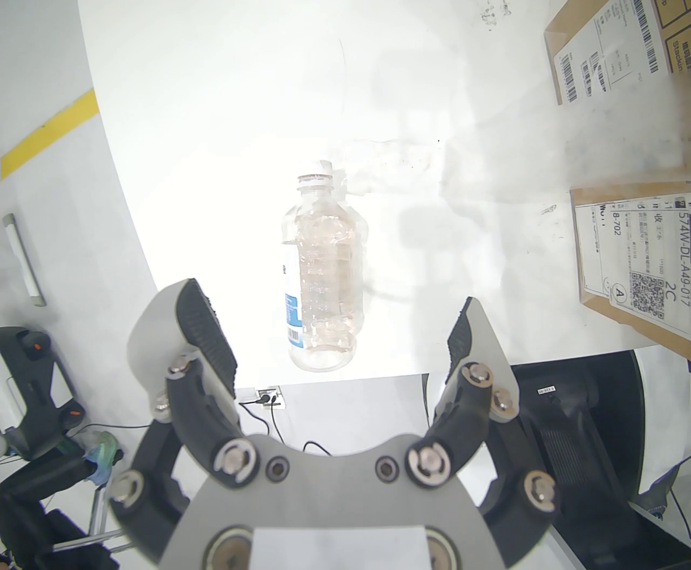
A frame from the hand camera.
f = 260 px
the surface at (480, 197) depth from viewpoint: 22.9 centimeters
farther-by the surface at (102, 508) vs the surface at (205, 423): 113.4 centimeters
the surface at (94, 468) / the surface at (377, 377) distance: 191.6 centimeters
